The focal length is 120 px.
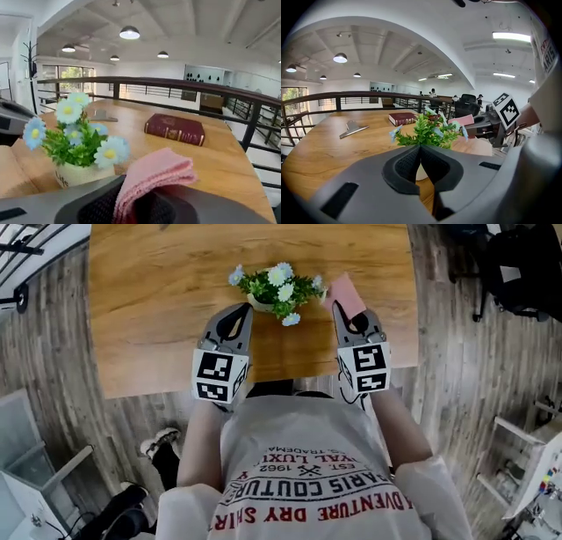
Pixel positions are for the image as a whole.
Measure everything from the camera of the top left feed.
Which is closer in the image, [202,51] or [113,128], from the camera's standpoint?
[113,128]

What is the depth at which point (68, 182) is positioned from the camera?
0.155m

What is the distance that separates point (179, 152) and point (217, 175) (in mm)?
125

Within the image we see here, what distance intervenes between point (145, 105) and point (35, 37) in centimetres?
250.7

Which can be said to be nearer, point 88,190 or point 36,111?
point 88,190

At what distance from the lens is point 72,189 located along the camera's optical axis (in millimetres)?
65

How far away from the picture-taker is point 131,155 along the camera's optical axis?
313mm

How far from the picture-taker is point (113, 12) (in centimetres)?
316.7

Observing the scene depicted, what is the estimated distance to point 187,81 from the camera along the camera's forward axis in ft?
2.795

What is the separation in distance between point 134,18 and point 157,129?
15.115ft

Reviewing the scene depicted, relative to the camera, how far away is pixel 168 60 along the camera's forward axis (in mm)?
5401

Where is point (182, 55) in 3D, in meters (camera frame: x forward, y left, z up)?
(5.044, -1.946, 2.601)

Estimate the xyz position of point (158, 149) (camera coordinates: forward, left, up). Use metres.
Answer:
(0.351, -0.055, -0.117)

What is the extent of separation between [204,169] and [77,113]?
12.58 inches

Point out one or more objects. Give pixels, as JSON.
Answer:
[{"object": "plant", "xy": [77, 145]}, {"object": "black railing", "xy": [247, 111]}]

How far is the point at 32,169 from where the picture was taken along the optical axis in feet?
0.646

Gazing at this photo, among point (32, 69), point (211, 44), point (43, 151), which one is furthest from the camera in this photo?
point (211, 44)

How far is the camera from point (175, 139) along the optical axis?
408 millimetres
